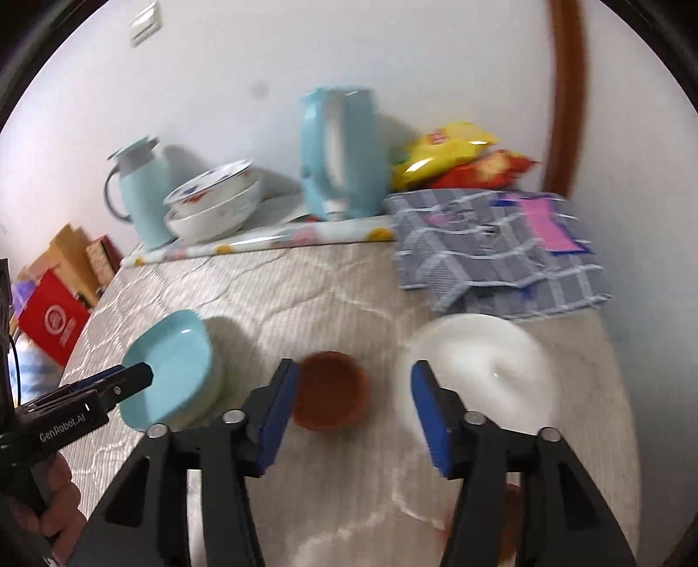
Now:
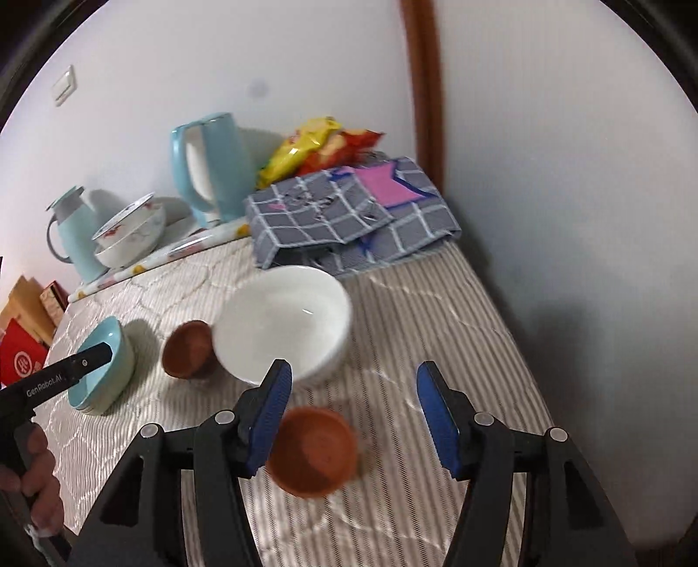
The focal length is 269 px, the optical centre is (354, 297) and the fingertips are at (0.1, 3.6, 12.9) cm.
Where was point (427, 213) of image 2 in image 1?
[586, 271]
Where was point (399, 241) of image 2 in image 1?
[562, 296]
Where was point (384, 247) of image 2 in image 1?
[543, 297]
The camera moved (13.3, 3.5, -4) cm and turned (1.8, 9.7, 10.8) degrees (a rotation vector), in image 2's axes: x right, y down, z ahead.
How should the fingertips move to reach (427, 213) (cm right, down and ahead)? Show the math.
In image 1: (586, 271)
Lens distortion: too large to triangulate
Depth ~ 31.7 cm
Right of the camera ~ 9.1 cm
Down from the camera ~ -10.4 cm
From the fingertips = (right, down, depth) - fingertips = (9.1, -10.4, 31.7) - (0.1, 3.6, 12.9) = (9.0, -14.0, 18.8) cm
Is that point where the fingertips would close? no
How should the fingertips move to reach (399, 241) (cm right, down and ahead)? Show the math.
In image 1: (562, 296)
Lens distortion: too large to triangulate
Depth ~ 32.3 cm
Right of the camera ~ 5.6 cm
Down from the camera ~ -6.9 cm
From the fingertips = (right, down, depth) - fingertips = (5.6, -6.9, 32.3) - (0.1, 3.6, 12.9) = (5.5, -10.5, 19.4) cm
Is that point where the fingertips would close? no
